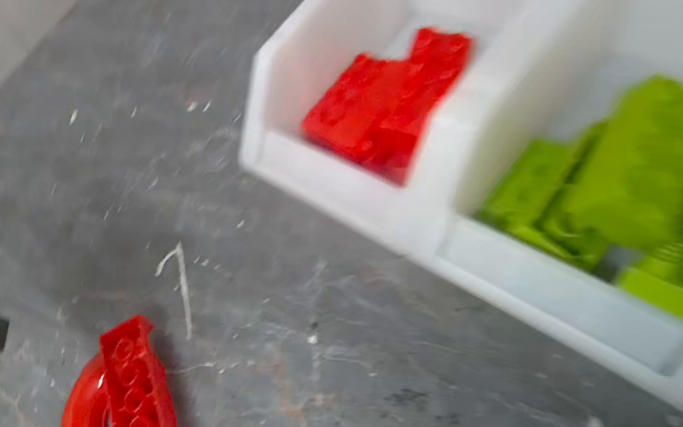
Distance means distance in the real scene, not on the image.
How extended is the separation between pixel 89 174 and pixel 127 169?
38 millimetres

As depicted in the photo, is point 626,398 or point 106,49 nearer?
point 626,398

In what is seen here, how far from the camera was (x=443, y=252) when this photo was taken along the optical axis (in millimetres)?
268

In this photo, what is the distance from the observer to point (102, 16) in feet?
1.707

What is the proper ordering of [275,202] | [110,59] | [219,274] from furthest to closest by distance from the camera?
[110,59] > [275,202] > [219,274]

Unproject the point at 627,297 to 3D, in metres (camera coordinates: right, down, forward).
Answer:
(0.103, 0.032, 0.236)

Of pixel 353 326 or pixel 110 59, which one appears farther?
pixel 110 59

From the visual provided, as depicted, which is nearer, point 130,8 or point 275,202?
point 275,202

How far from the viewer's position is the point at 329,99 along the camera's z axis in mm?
350

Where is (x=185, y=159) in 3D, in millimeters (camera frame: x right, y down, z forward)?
(-121, -40, 382)

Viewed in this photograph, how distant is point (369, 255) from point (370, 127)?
70mm

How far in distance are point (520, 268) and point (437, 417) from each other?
7.5cm

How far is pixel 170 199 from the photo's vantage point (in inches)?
14.32

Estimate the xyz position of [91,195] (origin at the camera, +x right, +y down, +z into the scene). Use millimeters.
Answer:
(-203, -16, 382)

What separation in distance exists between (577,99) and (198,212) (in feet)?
0.757

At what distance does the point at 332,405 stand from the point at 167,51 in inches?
13.41

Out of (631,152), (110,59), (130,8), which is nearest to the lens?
(631,152)

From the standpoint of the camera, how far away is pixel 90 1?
0.543 m

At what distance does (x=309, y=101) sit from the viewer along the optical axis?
1.145 feet

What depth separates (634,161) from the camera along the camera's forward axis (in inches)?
10.13

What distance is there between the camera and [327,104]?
13.75 inches

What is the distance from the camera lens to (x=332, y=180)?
0.972 ft

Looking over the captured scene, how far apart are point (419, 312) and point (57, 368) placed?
232 mm
